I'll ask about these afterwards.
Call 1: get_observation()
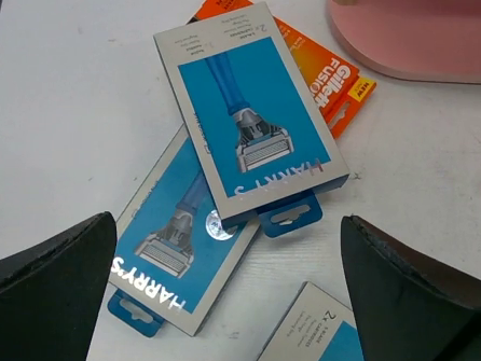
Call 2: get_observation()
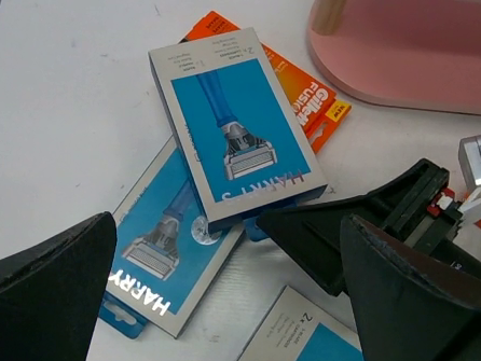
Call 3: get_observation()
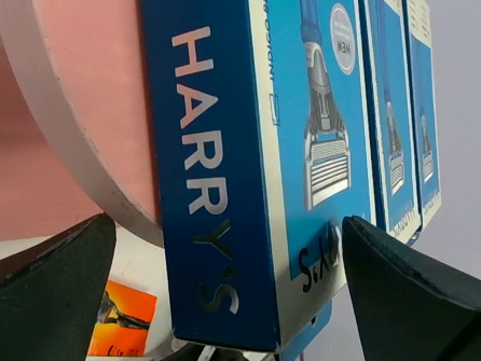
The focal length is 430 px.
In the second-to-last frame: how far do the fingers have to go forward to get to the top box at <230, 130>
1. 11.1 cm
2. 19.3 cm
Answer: 2.
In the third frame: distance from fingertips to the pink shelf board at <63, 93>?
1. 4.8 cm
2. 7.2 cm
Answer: 2.
